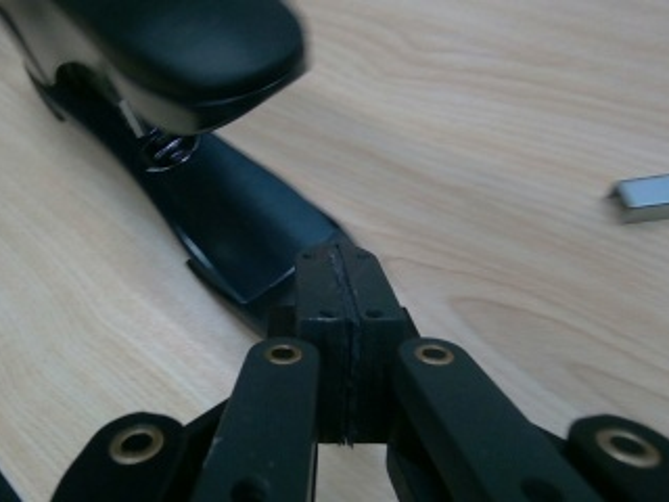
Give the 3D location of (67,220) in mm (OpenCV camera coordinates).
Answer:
(-120, -14, 194)

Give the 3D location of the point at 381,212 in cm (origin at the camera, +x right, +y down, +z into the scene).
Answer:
(1.8, -1.5, 18.3)

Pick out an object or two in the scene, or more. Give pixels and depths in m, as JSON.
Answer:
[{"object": "spring", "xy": [166, 151], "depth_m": 0.189}, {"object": "flat base plate", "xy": [239, 224], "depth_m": 0.168}]

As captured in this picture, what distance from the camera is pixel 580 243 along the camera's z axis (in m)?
0.169

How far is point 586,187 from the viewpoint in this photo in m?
0.182

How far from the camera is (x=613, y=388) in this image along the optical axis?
0.465 ft

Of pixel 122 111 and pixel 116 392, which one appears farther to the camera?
pixel 122 111

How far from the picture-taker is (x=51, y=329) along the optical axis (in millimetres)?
165

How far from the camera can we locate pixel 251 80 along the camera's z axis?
0.339 ft

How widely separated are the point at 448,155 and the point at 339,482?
0.133m

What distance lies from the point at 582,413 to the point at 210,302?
125mm

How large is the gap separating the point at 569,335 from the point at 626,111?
0.361ft

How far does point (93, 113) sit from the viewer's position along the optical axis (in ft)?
0.678

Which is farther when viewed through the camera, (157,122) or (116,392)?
(116,392)

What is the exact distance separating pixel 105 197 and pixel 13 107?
0.107m

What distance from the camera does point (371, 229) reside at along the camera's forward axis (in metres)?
0.179

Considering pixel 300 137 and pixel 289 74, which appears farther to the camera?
pixel 300 137

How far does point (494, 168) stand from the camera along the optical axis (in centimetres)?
19.1
